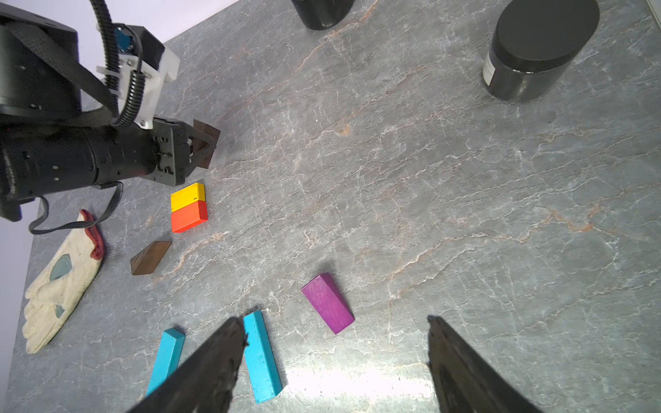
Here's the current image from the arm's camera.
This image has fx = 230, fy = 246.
### How far off is the red block at x=190, y=216 from the hand's fingertips? Reply in plain English.
Straight-line range from the fingertips to the red block at x=190, y=216: 13.6 inches.

### How far off is the black round jar from the hand's fingertips? Reply in plain English.
Straight-line range from the fingertips to the black round jar: 10.5 inches.

### How far off is the yellow block at x=187, y=196 from the hand's fingertips? Reply in plain English.
Straight-line range from the fingertips to the yellow block at x=187, y=196: 14.4 inches.

